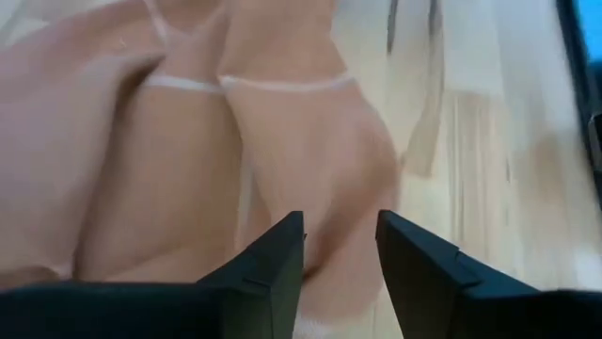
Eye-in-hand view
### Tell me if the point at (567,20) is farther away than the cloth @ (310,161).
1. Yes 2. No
1.

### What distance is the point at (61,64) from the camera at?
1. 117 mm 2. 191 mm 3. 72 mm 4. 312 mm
2.

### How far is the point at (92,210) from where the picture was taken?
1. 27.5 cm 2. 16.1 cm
2.

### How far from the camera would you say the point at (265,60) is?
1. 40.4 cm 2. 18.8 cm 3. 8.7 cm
2.

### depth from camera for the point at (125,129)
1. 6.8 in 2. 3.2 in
1.

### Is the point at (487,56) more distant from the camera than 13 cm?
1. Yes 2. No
1.

